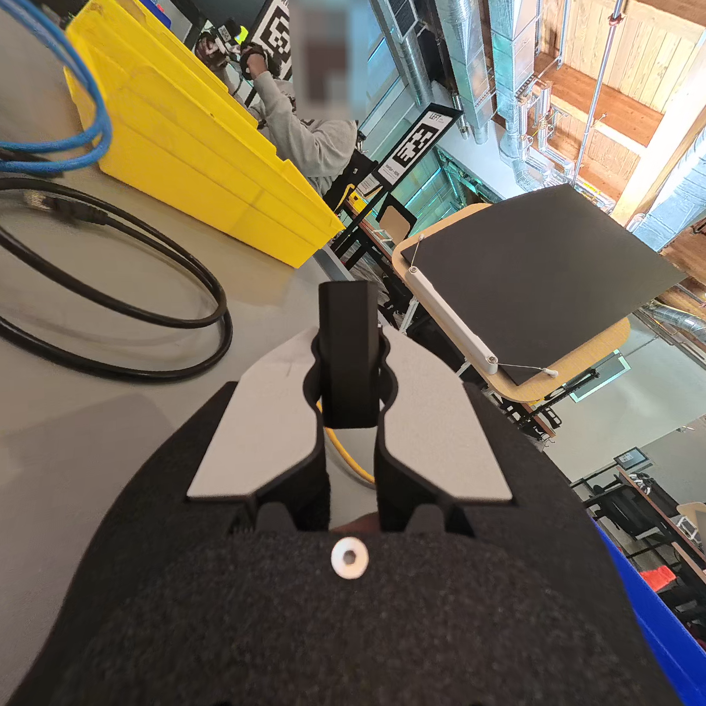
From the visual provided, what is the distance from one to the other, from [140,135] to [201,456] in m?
0.321

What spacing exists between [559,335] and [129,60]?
65.8cm

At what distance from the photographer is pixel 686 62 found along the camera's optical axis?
252.5 cm

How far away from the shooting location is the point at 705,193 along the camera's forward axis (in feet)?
7.244

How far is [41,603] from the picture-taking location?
0.307 feet

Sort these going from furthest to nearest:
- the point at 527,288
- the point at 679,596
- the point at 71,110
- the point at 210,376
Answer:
the point at 679,596, the point at 527,288, the point at 71,110, the point at 210,376

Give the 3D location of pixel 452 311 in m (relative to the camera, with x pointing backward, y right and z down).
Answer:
(-0.448, 0.151, -0.063)

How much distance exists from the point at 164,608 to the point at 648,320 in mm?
6937

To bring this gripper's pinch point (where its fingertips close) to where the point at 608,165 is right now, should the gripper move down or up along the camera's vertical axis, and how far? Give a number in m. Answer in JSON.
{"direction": "up", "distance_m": 2.583}

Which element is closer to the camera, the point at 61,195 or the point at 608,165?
the point at 61,195

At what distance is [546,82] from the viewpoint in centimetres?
337.4

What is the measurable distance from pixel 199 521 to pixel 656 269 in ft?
2.443

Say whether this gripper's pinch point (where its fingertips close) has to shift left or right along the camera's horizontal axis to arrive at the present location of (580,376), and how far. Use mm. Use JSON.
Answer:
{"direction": "right", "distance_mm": 1190}

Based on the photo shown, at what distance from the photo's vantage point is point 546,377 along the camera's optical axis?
0.416 m

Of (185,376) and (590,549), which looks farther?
(185,376)

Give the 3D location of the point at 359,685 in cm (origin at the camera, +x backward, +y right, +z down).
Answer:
(-3.7, 0.1, 4.2)

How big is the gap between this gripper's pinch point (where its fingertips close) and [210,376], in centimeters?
12.0

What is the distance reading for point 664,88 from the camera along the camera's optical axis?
2823mm

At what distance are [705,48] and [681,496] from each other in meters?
6.094

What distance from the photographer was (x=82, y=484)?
12.0cm

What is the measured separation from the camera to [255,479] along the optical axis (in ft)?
0.214

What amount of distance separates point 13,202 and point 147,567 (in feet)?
0.845

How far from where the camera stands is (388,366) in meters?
0.101

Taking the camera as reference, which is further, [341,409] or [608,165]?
[608,165]

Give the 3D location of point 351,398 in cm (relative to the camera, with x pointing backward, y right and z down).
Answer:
(-10.3, 0.0, 1.6)

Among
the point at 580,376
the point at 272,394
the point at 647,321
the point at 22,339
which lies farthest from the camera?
the point at 647,321

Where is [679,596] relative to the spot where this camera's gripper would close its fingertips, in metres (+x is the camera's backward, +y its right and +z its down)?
(-1.713, 2.046, 1.536)
